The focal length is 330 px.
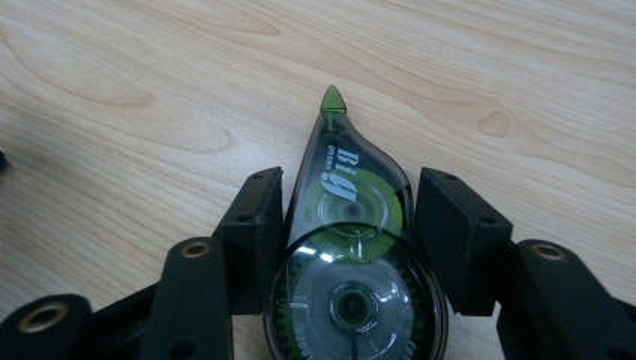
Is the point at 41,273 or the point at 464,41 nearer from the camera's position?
the point at 41,273

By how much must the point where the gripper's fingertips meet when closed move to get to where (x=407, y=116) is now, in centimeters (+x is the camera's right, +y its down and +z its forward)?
(2.8, -3.3, 2.1)

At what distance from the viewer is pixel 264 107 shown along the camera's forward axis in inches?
5.29

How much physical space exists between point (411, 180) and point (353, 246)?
1.97 inches

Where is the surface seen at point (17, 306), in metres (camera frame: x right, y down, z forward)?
(-0.090, 0.038, 0.097)

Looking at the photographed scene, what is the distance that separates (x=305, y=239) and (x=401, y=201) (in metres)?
0.027

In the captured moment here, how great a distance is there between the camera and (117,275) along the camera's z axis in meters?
0.102

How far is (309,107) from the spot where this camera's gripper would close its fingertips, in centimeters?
4.4

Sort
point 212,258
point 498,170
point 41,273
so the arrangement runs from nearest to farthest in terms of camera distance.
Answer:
point 212,258, point 41,273, point 498,170

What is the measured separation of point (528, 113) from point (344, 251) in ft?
0.358

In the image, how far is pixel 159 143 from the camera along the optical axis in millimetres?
125

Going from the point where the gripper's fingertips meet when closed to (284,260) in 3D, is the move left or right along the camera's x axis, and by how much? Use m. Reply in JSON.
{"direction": "left", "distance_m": 0.017}

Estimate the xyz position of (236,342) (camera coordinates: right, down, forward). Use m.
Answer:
(-0.022, 0.045, 0.089)

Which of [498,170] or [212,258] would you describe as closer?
[212,258]

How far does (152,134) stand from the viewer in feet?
0.416

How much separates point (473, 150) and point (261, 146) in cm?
8.2

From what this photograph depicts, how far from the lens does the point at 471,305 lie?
7.3 cm

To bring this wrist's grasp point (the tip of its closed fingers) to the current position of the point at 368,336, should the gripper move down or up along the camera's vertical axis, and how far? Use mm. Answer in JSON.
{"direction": "down", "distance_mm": 28}

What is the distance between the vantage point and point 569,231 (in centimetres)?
11.1

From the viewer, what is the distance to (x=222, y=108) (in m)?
0.134

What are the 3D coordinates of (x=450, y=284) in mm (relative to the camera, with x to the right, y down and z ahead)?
(31, 25, 76)

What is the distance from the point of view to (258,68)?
144 millimetres

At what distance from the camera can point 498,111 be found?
136 mm

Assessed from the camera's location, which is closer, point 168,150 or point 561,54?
point 168,150

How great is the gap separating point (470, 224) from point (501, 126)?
8.2 centimetres

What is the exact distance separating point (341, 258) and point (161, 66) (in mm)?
121

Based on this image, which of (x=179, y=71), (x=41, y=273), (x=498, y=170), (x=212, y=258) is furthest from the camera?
(x=179, y=71)
